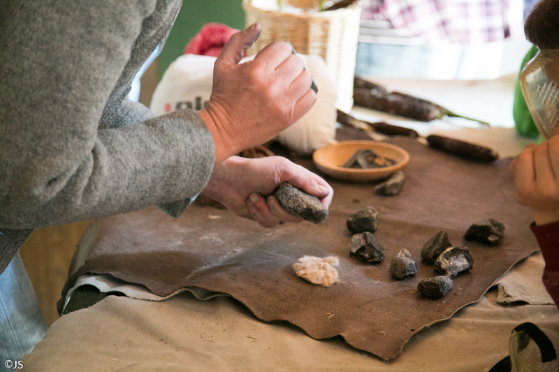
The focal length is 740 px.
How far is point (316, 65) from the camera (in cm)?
131.9
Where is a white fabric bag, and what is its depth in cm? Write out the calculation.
Location: (198, 92)
Edge pixels: (161, 81), (335, 117)
Size in pixels = √((335 - 161)² + (117 - 81)²) = 178 px
Real size ≈ 31.6 cm
Distance = focal length × real size / size in pixels = 740 × 31.6 / 178 = 131.4 cm
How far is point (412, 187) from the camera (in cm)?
121.3
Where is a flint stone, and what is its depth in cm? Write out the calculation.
Location: (300, 203)
Edge pixels: (276, 188), (325, 218)
Size in pixels = √((325 - 276)² + (218 - 188)²) = 57 px
Real size ≈ 7.2 cm
Distance = focal length × real size / size in pixels = 740 × 7.2 / 57 = 93.5 cm
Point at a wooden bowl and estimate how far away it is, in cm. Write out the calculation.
Location: (347, 149)
Edge pixels: (314, 160), (409, 159)
Size in pixels = √((409 - 314)² + (160 - 159)²) = 95 px
Real size ≈ 16.4 cm
Distance = focal length × real size / size in pixels = 740 × 16.4 / 95 = 127.7 cm
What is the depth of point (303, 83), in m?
0.839
